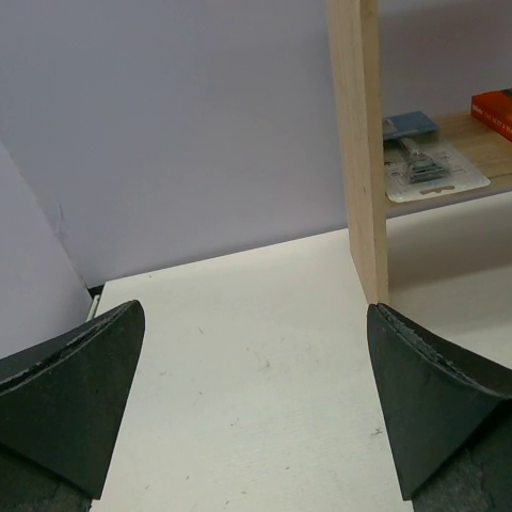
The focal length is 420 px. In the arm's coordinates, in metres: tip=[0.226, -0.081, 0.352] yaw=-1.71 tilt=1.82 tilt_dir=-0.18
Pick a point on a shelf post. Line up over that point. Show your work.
Shelf post: pixel (352, 18)
Going straight down, the gripper lands: below the picture
Offset right in the picture ~ 0.081 m
Offset up in the picture ~ 0.318 m
Picture right, in the arm's axes = (cos(yaw), sin(yaw)) = (cos(-1.71), sin(-1.71)) = (-0.139, -0.990)
Picture up, in the arm's axes = (-sin(yaw), cos(yaw)) = (0.990, -0.139)
Move = offset right * picture right + offset up * picture up = 0.081 * (-0.139, -0.990) + 0.318 * (0.990, -0.139) = (0.304, -0.124) m
Target = tip + move = (0.226, -0.081) + (0.304, -0.124) = (0.530, -0.205) m
Length of the move = sqrt(0.304**2 + (-0.124)**2) = 0.328 m
Lined up already (within 0.02 m)? 0.328 >= 0.02, so no
